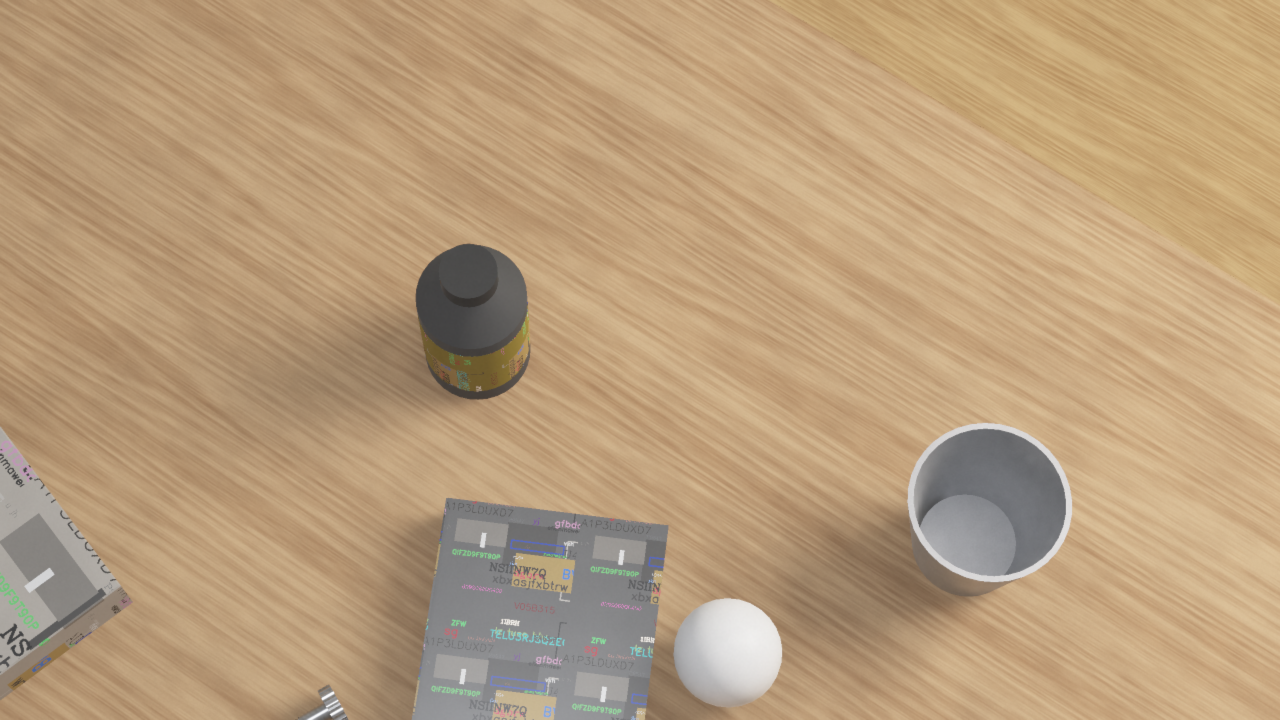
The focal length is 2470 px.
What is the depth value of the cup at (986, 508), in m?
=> approx. 1.35 m
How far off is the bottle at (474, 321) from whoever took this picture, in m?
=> approx. 1.28 m
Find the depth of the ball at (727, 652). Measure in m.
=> approx. 1.27 m
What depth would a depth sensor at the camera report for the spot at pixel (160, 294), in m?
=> approx. 1.38 m
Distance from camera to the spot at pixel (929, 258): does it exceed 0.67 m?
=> yes
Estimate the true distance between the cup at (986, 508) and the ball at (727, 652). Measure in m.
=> approx. 0.18 m
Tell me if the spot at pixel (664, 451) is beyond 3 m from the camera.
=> no
